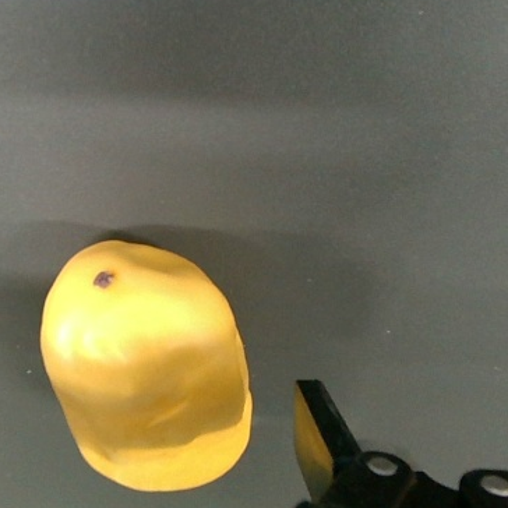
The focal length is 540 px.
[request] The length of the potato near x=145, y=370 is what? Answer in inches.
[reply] Roughly 3.2 in at its longest.
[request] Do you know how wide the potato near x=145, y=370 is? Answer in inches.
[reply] Something like 2.1 in.
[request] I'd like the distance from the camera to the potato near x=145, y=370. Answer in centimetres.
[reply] Roughly 14.0 cm from the viewpoint.
